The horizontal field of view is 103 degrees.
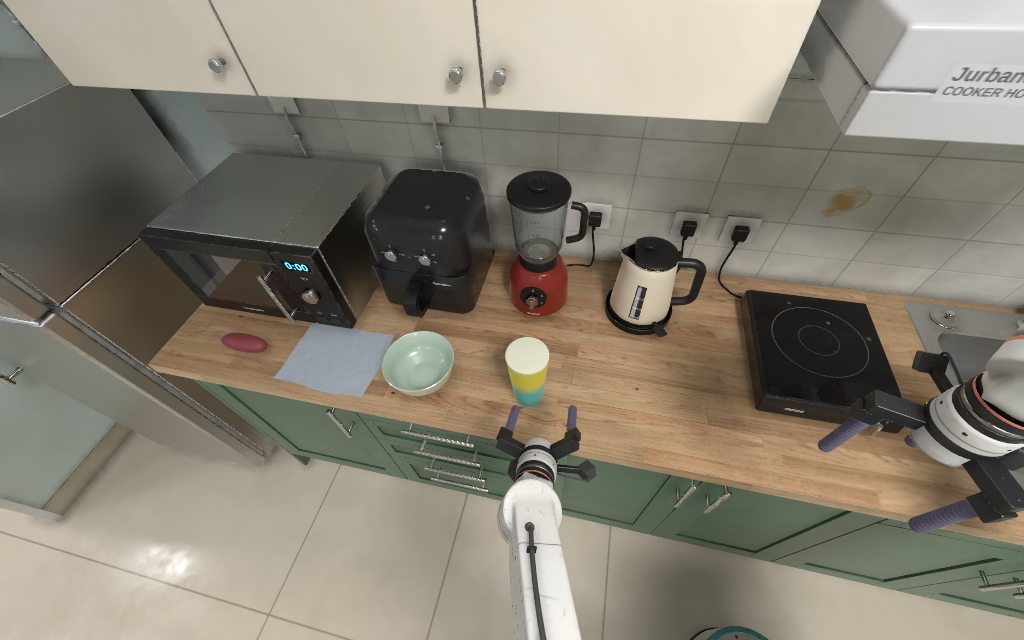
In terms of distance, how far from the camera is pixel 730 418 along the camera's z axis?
951 millimetres

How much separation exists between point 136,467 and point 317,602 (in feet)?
3.713

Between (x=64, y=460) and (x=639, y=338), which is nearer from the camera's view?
(x=639, y=338)

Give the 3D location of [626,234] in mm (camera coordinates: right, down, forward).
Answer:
(333, -249, 1198)

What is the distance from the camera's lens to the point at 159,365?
3.695ft

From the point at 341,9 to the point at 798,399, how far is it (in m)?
1.130

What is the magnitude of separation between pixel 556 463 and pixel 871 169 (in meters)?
0.950

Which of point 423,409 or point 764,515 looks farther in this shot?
point 764,515

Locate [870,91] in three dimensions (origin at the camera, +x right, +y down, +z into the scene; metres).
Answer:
(0.382, -0.244, 0.439)

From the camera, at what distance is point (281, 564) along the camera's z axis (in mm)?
1621

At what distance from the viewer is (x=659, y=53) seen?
57.4 centimetres

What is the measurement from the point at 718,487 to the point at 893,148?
84.4 centimetres

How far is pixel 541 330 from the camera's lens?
3.724 feet

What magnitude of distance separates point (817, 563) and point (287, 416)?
180.3cm

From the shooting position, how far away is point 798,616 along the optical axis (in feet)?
4.723

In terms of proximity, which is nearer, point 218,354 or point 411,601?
point 218,354

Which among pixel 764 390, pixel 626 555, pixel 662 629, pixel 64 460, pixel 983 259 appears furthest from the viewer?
pixel 64 460

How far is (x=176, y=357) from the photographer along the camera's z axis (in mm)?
1140

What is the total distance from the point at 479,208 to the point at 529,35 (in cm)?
50.3

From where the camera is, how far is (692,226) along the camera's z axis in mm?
1091

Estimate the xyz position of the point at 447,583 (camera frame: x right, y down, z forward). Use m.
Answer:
(-0.243, 0.994, 1.553)

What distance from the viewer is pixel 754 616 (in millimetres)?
1446

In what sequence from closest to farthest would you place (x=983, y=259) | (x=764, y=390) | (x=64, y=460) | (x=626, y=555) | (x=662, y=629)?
(x=764, y=390) < (x=983, y=259) < (x=662, y=629) < (x=626, y=555) < (x=64, y=460)
